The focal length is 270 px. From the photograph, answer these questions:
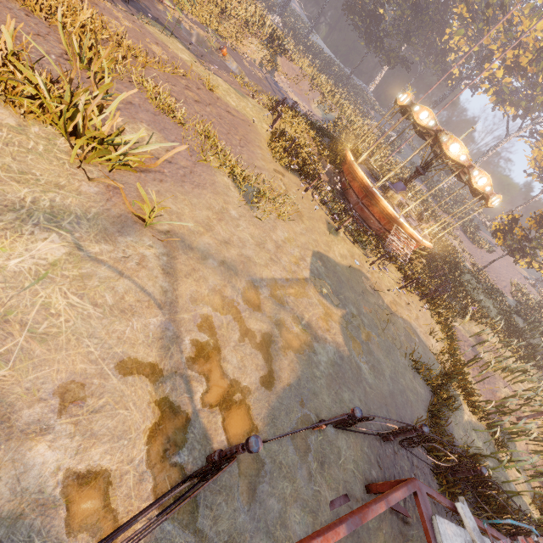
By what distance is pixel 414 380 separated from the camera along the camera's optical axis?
786cm

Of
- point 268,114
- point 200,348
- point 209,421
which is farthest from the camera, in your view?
point 268,114

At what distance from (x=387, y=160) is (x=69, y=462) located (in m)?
29.2

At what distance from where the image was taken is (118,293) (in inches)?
142

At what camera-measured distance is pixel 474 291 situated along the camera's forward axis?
21.0 m

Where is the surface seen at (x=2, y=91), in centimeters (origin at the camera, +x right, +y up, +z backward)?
(-415, 278, -418)

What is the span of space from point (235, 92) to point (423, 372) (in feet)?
44.7

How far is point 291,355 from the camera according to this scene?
5.23 meters

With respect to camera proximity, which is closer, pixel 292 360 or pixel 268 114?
pixel 292 360

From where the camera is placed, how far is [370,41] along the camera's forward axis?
41938mm

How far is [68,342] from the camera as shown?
2.98m

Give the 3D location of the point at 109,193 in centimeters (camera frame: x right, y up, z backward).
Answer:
(-264, 128, -444)

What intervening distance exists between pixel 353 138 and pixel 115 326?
25.9 m

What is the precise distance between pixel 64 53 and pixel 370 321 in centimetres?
990

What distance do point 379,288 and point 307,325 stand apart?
5.37 metres

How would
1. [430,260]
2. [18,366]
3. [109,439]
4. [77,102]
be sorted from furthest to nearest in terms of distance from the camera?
[430,260] → [77,102] → [109,439] → [18,366]

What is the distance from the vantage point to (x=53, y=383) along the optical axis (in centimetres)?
275

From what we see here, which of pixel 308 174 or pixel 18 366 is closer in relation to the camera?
pixel 18 366

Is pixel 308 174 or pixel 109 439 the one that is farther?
pixel 308 174

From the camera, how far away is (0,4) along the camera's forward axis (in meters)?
5.34

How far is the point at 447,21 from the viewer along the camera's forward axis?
47.1 metres

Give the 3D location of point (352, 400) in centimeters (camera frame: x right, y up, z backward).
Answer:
(168, -268, -563)

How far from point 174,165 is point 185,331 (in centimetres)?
393
